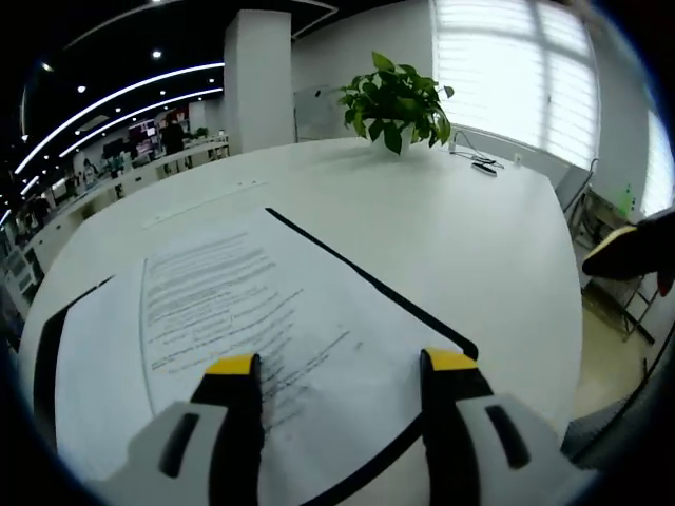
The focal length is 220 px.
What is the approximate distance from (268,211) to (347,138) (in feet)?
3.44

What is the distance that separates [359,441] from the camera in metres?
0.08

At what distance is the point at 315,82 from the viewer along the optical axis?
268.1 centimetres

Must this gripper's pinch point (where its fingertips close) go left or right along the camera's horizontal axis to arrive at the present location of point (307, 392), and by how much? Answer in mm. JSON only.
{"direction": "left", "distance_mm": 20}

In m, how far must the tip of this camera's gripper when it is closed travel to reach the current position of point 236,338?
0.07

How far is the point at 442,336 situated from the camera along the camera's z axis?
0.416 feet

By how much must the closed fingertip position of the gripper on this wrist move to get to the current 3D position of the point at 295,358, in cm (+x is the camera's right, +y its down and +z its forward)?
(-2.9, 0.3, 0.1)

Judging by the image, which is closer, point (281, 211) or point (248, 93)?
point (281, 211)

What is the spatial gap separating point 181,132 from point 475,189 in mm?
4566

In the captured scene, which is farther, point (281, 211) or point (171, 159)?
point (171, 159)

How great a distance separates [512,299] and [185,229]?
42.8 centimetres

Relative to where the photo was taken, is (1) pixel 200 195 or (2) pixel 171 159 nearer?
(1) pixel 200 195

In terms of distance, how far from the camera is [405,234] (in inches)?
10.00

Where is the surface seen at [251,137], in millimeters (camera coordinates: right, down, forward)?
(-1062, -1390, 2274)

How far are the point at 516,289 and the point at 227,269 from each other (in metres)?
0.28

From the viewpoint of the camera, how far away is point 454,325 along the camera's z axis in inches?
5.71

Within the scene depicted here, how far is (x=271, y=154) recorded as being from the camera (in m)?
0.78

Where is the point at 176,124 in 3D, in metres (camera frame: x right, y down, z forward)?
(-3.009, -2.362, 2.755)

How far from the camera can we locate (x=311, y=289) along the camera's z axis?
16.7 cm

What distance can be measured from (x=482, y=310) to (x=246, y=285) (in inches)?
7.83

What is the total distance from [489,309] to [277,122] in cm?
298.2

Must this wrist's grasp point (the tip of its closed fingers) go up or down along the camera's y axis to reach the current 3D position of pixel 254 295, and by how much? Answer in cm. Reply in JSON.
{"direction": "up", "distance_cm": 2.5}

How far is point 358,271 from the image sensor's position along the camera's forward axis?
0.20 m

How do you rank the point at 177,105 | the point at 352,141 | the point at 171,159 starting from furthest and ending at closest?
the point at 177,105
the point at 171,159
the point at 352,141

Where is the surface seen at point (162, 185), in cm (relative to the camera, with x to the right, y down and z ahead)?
(-63.7, -24.4, 58.6)

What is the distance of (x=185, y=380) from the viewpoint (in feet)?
0.31

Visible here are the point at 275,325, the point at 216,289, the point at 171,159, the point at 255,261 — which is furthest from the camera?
the point at 171,159
